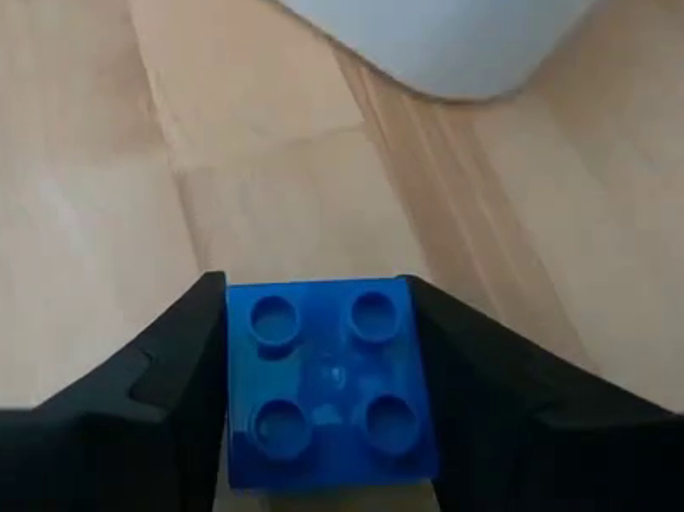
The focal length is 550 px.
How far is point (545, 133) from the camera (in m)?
0.139
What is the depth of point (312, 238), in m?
0.124
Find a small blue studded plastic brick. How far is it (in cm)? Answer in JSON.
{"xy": [331, 428], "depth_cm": 8.8}
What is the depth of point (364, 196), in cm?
13.0
